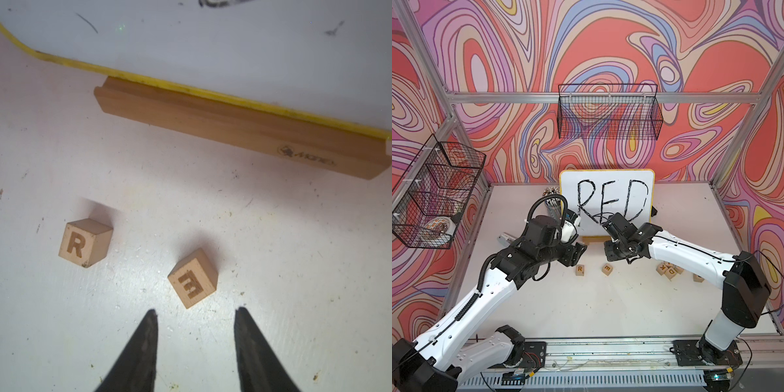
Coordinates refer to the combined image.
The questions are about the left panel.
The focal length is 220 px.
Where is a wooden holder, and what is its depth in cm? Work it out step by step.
Pixel: (241, 128)
Opposite edges: (94, 94), (391, 163)
Size in the image = sqrt((391 - 94)^2 + (163 - 94)^2) = 305 px
Real size ≈ 20.3 cm
Distance from the camera = focal length * real size / size in the image = 220 * 20.3 / 305 = 14.6 cm
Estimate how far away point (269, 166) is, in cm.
19.5
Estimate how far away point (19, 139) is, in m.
0.230
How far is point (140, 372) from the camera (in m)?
0.067
